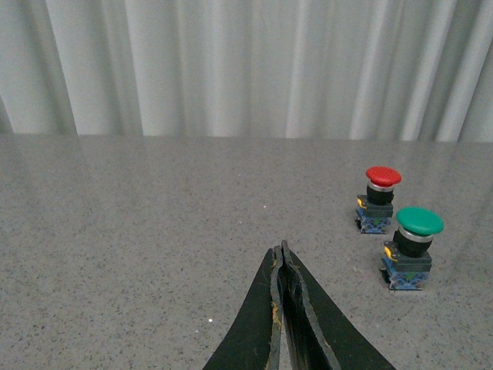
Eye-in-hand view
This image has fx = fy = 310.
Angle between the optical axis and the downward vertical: 63 degrees
